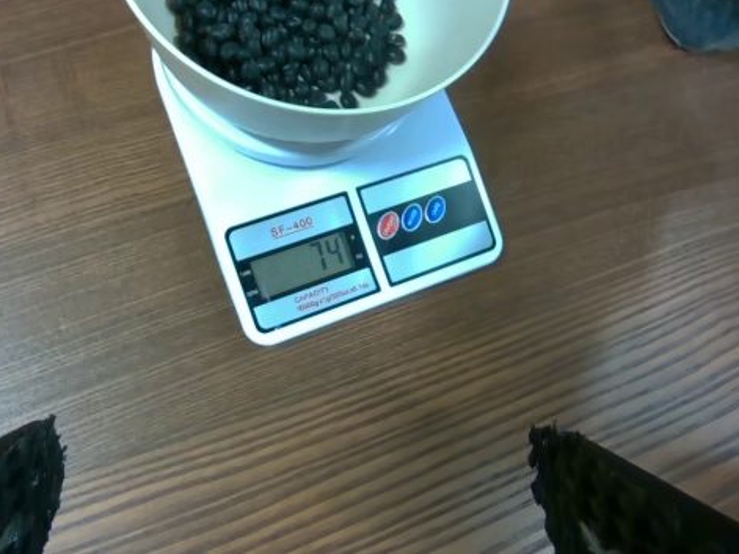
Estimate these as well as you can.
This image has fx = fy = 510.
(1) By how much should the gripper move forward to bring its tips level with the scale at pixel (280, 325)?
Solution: 147 mm.
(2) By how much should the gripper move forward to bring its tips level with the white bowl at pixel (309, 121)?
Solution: 128 mm.
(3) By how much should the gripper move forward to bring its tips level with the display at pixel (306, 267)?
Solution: 164 mm.
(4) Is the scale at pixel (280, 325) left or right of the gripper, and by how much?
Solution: Left by 15 mm.
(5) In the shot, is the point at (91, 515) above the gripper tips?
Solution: No.
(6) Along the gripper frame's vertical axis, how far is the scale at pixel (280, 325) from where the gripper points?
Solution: Down by 64 mm.
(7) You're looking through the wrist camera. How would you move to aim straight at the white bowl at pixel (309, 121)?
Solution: Right by 0 mm; up by 39 mm.
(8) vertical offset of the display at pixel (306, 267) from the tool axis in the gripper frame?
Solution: Down by 40 mm.
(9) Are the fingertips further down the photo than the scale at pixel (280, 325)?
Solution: Yes.
